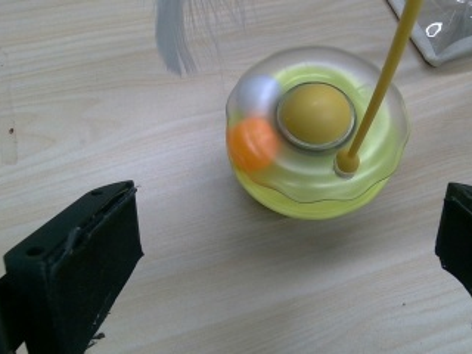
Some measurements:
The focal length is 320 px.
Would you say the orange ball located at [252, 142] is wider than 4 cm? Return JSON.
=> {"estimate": false}
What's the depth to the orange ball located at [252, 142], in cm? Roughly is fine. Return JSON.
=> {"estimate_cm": 15}
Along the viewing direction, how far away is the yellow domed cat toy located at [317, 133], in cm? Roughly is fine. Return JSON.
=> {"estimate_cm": 14}
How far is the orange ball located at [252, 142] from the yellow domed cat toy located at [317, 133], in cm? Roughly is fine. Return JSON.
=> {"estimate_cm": 3}
